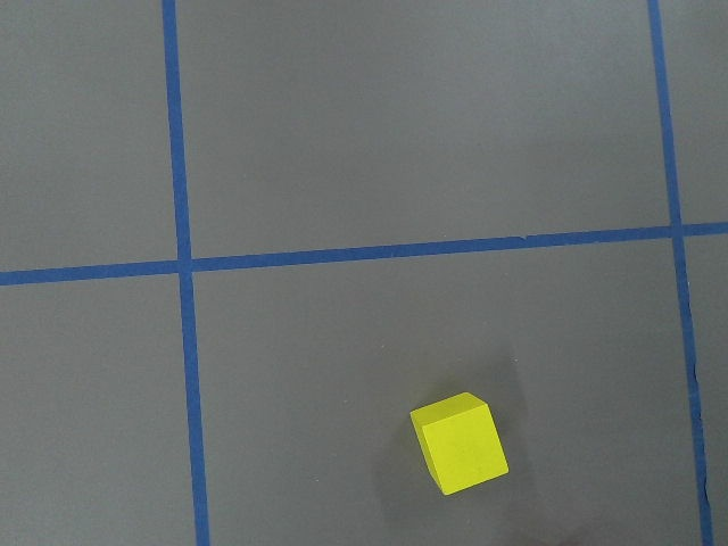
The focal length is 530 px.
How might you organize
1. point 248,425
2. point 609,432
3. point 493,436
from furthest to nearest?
point 609,432, point 248,425, point 493,436

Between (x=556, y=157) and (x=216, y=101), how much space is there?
27.6 centimetres

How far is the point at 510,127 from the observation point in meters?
0.430

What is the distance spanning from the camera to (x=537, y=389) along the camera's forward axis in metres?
0.424

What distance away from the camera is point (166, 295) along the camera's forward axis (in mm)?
400

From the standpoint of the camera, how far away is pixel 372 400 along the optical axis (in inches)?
16.20

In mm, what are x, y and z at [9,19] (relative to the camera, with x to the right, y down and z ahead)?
(-269, -194, 397)

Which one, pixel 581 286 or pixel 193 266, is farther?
pixel 581 286

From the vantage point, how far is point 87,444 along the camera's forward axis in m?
0.390

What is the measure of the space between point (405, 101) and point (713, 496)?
1.352 feet

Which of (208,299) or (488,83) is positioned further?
(488,83)

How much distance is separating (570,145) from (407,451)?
0.281 m

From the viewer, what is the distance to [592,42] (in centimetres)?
44.0

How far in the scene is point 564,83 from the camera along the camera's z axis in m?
0.436

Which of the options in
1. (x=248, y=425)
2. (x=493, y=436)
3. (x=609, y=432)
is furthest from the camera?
(x=609, y=432)

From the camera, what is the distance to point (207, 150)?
407 mm

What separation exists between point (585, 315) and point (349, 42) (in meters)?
0.291

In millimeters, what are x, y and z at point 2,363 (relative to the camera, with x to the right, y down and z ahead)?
(-266, 65, 387)

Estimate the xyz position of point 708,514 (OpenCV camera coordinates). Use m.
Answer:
(0.284, 0.198, 0.433)

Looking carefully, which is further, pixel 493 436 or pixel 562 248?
pixel 562 248

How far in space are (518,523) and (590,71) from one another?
1.227 feet

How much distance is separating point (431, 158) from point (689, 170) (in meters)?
0.221

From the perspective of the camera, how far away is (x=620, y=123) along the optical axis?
1.442 ft
